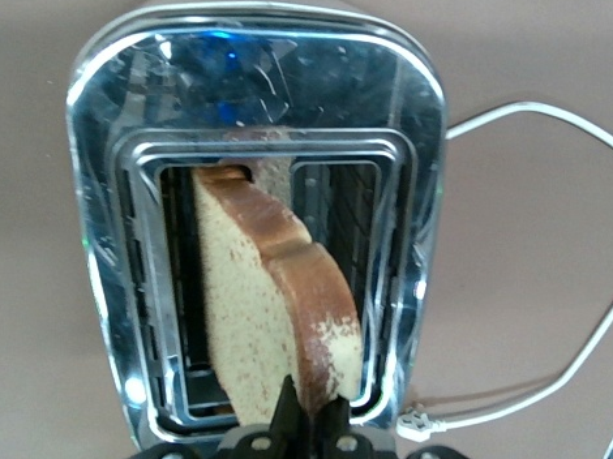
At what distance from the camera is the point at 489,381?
54.9cm

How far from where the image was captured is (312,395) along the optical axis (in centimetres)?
13.6

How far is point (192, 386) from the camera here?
0.265 meters

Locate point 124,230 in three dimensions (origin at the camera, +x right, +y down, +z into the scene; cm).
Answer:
(-7.3, 0.0, 21.2)

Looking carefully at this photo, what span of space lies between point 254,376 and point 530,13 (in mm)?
337

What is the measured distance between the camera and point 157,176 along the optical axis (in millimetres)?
202

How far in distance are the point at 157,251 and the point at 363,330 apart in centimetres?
11.0

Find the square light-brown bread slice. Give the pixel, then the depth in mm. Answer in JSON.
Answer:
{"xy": [274, 304], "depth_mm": 146}

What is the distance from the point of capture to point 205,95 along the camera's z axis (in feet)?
0.615

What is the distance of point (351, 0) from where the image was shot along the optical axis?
34.3cm

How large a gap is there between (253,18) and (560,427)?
636mm

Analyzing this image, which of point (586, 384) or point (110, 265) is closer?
point (110, 265)

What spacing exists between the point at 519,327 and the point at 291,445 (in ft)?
1.489

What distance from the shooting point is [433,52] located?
0.367 metres

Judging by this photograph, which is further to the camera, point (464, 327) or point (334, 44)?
point (464, 327)

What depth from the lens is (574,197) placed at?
0.446 metres

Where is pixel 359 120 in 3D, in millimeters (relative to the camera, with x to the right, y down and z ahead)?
(21, -43, 199)

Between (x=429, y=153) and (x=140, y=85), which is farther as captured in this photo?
(x=429, y=153)
